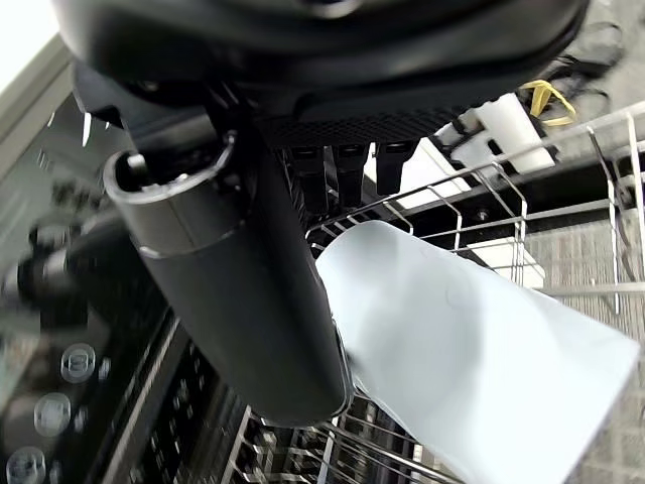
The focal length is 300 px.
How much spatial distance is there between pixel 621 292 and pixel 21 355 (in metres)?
0.282

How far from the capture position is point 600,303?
0.158 meters

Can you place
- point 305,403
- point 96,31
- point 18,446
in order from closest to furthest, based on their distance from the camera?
point 96,31
point 305,403
point 18,446

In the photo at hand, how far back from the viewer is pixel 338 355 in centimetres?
9.8

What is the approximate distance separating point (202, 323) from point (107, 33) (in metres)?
0.050

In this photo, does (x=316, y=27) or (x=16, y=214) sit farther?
(x=16, y=214)

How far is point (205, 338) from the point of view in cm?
6.7

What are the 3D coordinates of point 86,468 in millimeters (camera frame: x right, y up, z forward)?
(-123, -114, 158)

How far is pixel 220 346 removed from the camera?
0.224 ft

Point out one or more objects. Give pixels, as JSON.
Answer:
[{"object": "cup", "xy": [474, 353]}]

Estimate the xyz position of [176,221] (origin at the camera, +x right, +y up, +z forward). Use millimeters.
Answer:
(-24, 5, 50)

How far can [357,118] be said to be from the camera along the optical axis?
6.5cm

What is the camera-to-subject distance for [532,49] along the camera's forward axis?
47mm

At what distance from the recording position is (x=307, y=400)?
9.1 centimetres

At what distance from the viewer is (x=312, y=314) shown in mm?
78

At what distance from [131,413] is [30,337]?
67 millimetres

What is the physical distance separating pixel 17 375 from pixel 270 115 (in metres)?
0.182

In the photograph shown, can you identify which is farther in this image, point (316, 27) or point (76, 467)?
point (76, 467)
